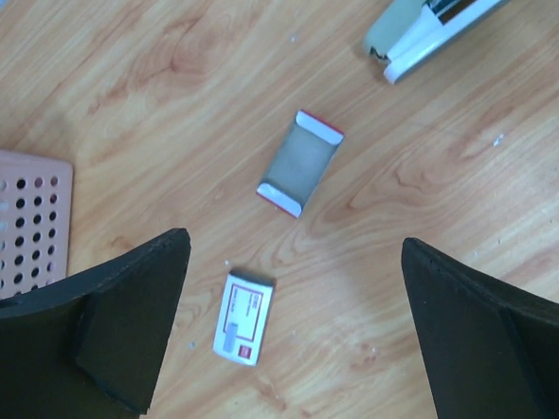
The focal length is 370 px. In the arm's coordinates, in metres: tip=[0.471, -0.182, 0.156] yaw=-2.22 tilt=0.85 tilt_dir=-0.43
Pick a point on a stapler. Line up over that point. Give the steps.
Stapler: pixel (424, 18)
Going straight down, the gripper lands at: (339, 211)
Gap right in the picture ≈ 0.054 m
Gap up in the picture ≈ 0.127 m
Picture right, in the arm's axes = (cos(yaw), sin(yaw)) = (cos(-2.22), sin(-2.22)) = (-0.605, -0.797)
Picture up, in the arm's axes = (-sin(yaw), cos(yaw)) = (0.797, -0.605)
Move = gap right · picture right + gap up · picture up = 0.054 · (-0.605, -0.797) + 0.127 · (0.797, -0.605) = (0.069, -0.120) m
Target = tip + move = (0.471, -0.182) + (0.069, -0.120) = (0.540, -0.302) m
Length of the move = √(0.069² + (-0.120)²) = 0.138 m
Lined up before the move (within 0.02 m)? 0.138 ≥ 0.02, so no
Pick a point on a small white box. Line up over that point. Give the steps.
Small white box: pixel (247, 291)
Going straight down, the gripper lands at: (339, 211)
Gap right in the picture ≈ -0.068 m
Gap up in the picture ≈ -0.064 m
Picture right, in the arm's axes = (cos(yaw), sin(yaw)) = (cos(-2.22), sin(-2.22)) = (-0.605, -0.797)
Picture up, in the arm's axes = (-sin(yaw), cos(yaw)) = (0.797, -0.605)
Move = gap right · picture right + gap up · picture up = -0.068 · (-0.605, -0.797) + (-0.064) · (0.797, -0.605) = (-0.010, 0.093) m
Target = tip + move = (0.471, -0.182) + (-0.010, 0.093) = (0.461, -0.089) m
Length of the move = √((-0.010)² + 0.093²) = 0.094 m
Lined up before the move (within 0.02 m)? 0.094 ≥ 0.02, so no
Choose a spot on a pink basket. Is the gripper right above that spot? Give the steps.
Pink basket: pixel (28, 187)
Going straight down, the gripper lands at: (339, 211)
Gap right in the picture ≈ -0.234 m
Gap up in the picture ≈ 0.013 m
Picture right, in the arm's axes = (cos(yaw), sin(yaw)) = (cos(-2.22), sin(-2.22)) = (-0.605, -0.797)
Picture up, in the arm's axes = (-sin(yaw), cos(yaw)) = (0.797, -0.605)
Move = gap right · picture right + gap up · picture up = -0.234 · (-0.605, -0.797) + 0.013 · (0.797, -0.605) = (0.152, 0.179) m
Target = tip + move = (0.471, -0.182) + (0.152, 0.179) = (0.623, -0.003) m
Length of the move = √(0.152² + 0.179²) = 0.235 m
Lined up (within 0.02 m)? 0.235 ≥ 0.02, so no
